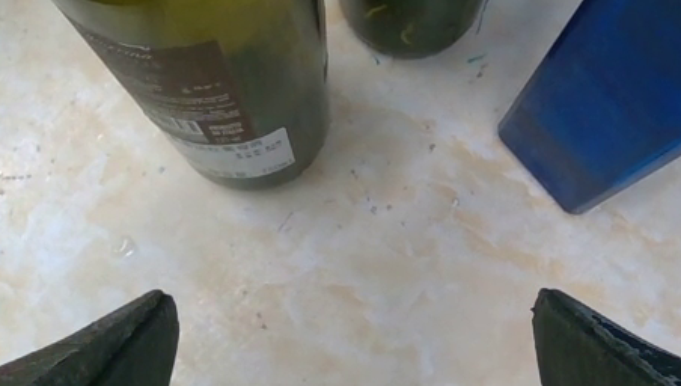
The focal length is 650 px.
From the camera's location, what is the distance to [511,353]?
300 millimetres

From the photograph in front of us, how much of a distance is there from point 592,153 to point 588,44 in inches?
2.25

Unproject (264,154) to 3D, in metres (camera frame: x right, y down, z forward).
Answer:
(-0.029, -0.015, 0.258)

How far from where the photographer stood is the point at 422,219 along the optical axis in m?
0.315

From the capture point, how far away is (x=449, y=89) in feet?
1.086

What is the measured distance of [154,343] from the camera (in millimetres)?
133

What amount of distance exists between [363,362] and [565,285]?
4.07 inches

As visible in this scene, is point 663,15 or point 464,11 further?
point 464,11

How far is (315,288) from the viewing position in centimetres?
30.8

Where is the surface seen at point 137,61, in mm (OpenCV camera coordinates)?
(-52, -34, 172)

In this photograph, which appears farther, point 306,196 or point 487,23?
point 487,23

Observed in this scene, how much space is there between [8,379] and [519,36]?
302 millimetres

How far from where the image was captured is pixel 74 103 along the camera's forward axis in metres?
0.331

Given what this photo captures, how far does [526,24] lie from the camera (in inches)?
13.37

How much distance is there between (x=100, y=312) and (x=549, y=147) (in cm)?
21.8

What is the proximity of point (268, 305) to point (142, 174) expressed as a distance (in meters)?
0.089

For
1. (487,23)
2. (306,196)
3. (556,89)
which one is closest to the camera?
(556,89)

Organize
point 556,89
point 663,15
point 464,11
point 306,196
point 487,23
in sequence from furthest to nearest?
1. point 487,23
2. point 306,196
3. point 464,11
4. point 556,89
5. point 663,15

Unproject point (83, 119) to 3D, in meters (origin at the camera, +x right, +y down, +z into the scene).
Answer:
(-0.126, -0.036, 0.329)

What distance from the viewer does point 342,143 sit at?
1.065 feet

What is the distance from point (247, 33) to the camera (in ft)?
0.560

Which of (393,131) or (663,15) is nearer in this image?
(663,15)

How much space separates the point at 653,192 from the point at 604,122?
108 mm
